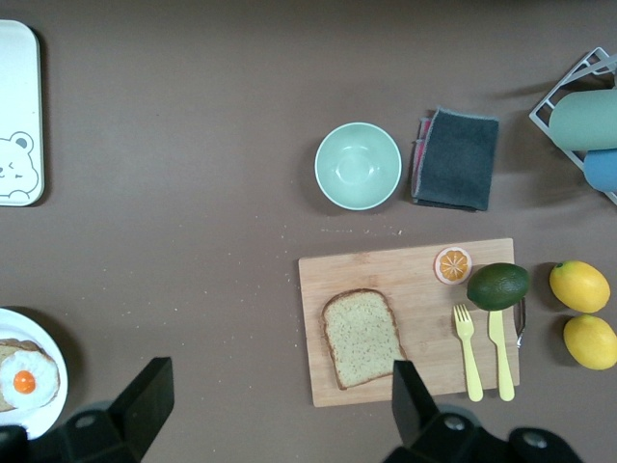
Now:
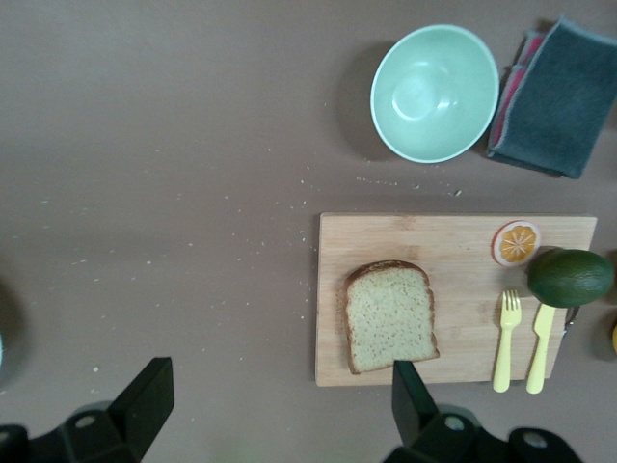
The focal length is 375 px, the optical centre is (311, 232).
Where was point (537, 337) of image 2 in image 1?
[495, 345]
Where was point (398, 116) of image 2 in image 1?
[343, 183]
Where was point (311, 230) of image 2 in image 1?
[294, 272]
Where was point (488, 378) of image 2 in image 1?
[463, 389]
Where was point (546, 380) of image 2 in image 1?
[516, 387]
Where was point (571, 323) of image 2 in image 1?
[522, 331]
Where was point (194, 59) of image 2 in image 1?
[202, 164]
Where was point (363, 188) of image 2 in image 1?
[328, 236]
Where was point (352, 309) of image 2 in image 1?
[330, 330]
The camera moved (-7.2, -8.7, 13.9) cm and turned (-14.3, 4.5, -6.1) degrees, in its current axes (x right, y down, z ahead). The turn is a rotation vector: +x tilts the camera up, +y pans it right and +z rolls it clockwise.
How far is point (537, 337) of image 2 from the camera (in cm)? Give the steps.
Same point in image 1: (495, 345)
Lens distortion: small
Without the rotation = (495, 345) rotated by (14.3, -4.5, 6.1) degrees = (445, 262)
Shift in x = 445 - 537 = -92 px
Pixels from centre = 445 - 311 = 134 px
Depth = (focal length · move right - pixels from centre · move ahead) / shift = (375 · (-7.2) - 134 · 13.9) / (-92) = (-2700 - 1862.6) / (-92) = -4562.6 / (-92) = 49.6 cm
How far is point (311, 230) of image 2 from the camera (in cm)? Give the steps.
Same point in image 1: (294, 272)
Lens distortion: small
Without the rotation = (294, 272) rotated by (14.3, -4.5, 6.1) degrees = (265, 174)
Shift in y = 174 - 230 = -56 px
Pixels from centre = 174 - 232 = -58 px
Depth = (focal length · move down - pixels from centre · move ahead) / shift = (375 · (-8.7) - (-58) · 13.9) / (-56) = (-3262.5 - (-806.2)) / (-56) = -2456.3 / (-56) = 43.9 cm
